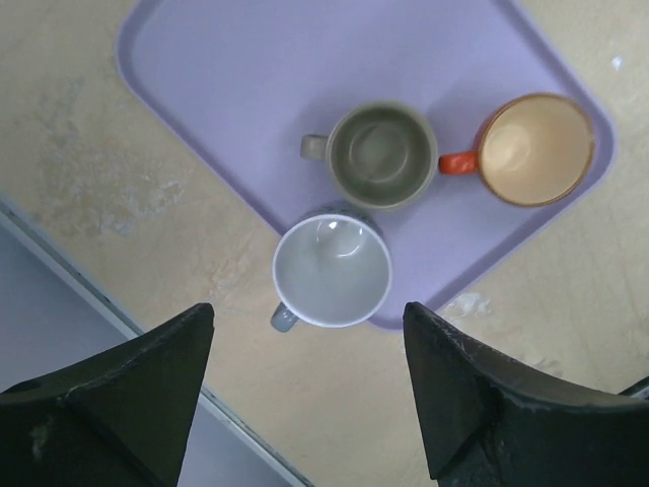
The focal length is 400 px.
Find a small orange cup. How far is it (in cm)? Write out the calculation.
Position in the image: (532, 152)
Edge pixels: (492, 117), (559, 198)
Size in the image = √((559 − 492)² + (198 − 117)²) = 105 px
Physical size ≈ 6.4 cm
Depth = focal length × physical size / size in the image = 400 × 6.4 / 105 = 24.4 cm
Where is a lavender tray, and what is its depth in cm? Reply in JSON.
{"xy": [241, 76], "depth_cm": 28.1}
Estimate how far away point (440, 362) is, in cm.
10.5
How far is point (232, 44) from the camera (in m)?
0.275
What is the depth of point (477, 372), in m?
0.083
